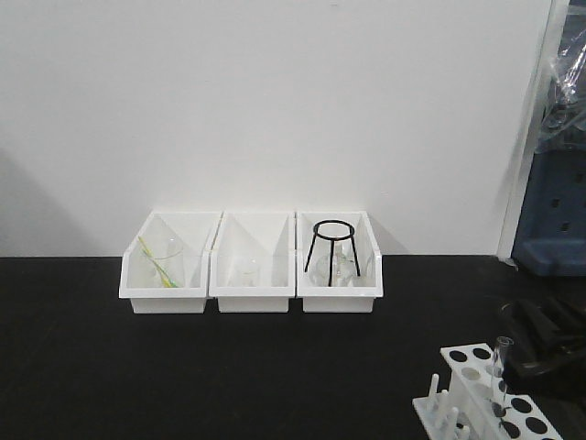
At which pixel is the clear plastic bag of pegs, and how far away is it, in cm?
(563, 127), 82.2 cm
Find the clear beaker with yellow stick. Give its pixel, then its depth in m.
(168, 262), 0.985 m
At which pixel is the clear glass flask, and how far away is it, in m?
(343, 276), 0.911 m
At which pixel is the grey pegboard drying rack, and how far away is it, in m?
(550, 238), 0.985 m
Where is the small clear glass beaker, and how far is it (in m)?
(248, 268), 0.969 m
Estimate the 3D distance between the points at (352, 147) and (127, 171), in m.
0.48
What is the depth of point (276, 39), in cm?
84.5
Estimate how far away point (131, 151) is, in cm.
93.7
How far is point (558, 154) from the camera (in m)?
0.90
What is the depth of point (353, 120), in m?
0.91
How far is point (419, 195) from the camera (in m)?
0.97
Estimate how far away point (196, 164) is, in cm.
94.0
